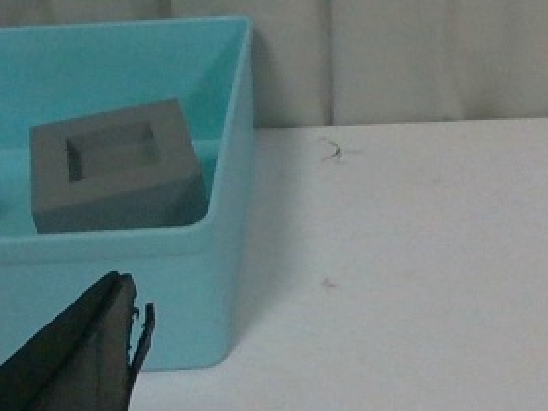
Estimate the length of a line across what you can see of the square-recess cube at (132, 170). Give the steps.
Physical size: about 8.7 cm
Opposite edges: (34, 188), (197, 159)
Size in pixels = sqrt((197 - 34)^2 + (188 - 159)^2) = 166 px
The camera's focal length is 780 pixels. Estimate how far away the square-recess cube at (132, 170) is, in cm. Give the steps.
Distance from the camera = focal length * physical size / size in pixels = 780 * 8.7 / 166 = 40.9 cm
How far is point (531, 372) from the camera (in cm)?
41.2
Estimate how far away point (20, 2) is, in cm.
56.0
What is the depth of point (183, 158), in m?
0.438
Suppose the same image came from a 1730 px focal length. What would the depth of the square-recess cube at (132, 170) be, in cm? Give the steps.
Distance from the camera = focal length * physical size / size in pixels = 1730 * 8.7 / 166 = 90.7 cm
